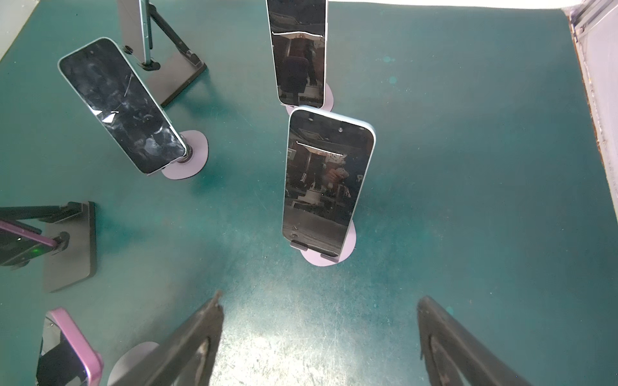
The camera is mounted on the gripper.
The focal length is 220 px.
As the wrist camera sees it, which direction, left or right, brings the gripper toward contact with the purple-cased phone?
Options: right | left
=> left
Cutting the print down the middle and keeping only the left piece, would you still have most of the purple-cased phone?
Options: yes | no
=> yes
